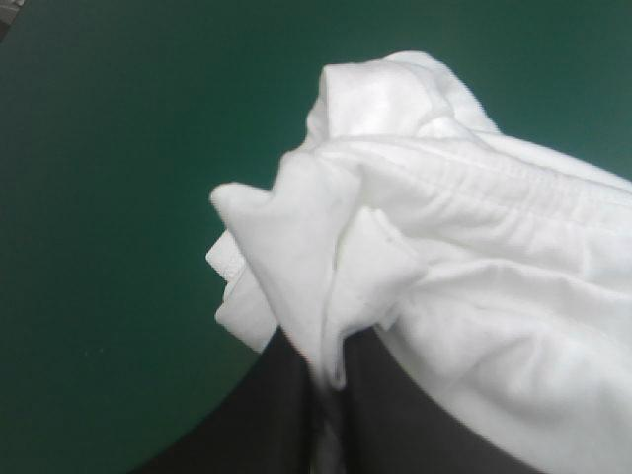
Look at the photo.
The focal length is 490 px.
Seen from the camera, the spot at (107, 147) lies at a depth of 0.331 metres.
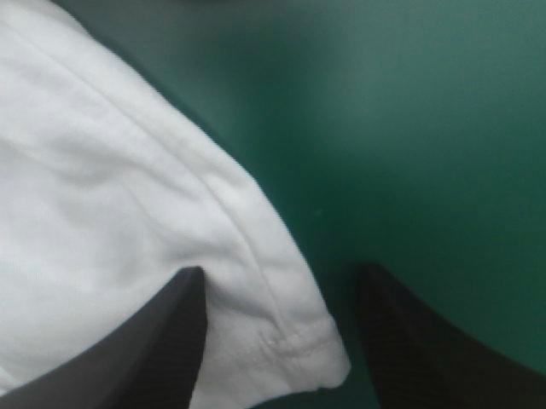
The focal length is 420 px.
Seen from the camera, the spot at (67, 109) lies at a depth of 0.099 metres.
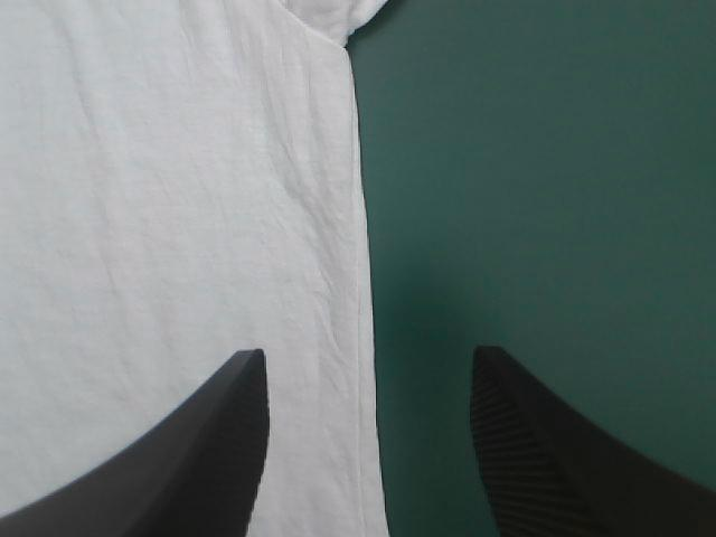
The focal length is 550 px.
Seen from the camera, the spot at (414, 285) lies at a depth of 0.283 metres.
